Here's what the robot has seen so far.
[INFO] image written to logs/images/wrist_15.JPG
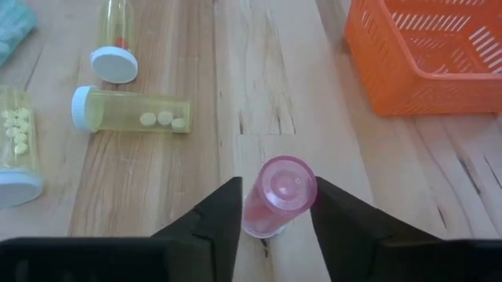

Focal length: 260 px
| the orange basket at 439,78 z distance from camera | 13.7 cm |
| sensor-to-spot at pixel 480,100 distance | 17.1 cm |
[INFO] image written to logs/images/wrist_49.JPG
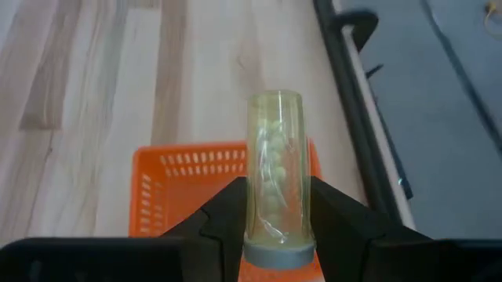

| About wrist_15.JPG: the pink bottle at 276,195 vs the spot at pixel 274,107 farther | the spot at pixel 274,107 |
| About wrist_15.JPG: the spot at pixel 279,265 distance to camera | 13.6 cm |
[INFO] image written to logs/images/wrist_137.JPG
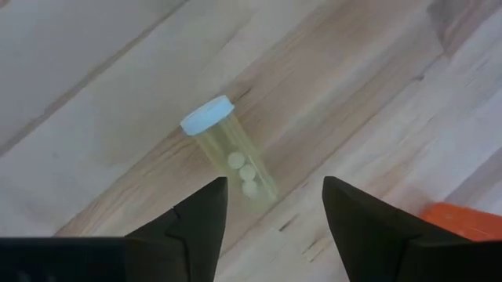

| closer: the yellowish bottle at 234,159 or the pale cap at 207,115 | the pale cap |
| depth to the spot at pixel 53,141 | 12.4 cm |
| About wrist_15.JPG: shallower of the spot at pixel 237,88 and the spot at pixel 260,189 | the spot at pixel 260,189 |
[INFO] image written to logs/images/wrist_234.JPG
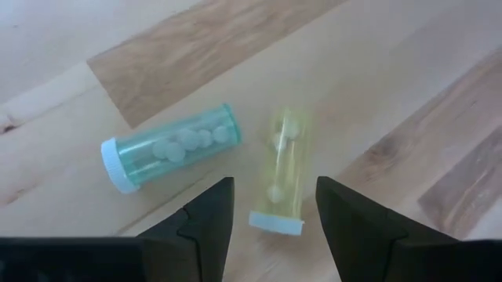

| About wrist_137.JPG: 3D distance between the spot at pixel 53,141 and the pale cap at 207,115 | 7.9 cm |
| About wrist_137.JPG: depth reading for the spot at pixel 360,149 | 17.0 cm |
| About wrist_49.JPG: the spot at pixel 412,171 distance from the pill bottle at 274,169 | 145.8 cm |
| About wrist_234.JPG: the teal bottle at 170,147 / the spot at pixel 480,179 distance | 19.8 cm |
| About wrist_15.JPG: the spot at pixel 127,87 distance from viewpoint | 17.3 cm |
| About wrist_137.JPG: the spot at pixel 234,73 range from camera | 13.9 cm |
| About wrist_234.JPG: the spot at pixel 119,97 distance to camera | 13.9 cm |
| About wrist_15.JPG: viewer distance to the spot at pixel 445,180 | 17.5 cm |
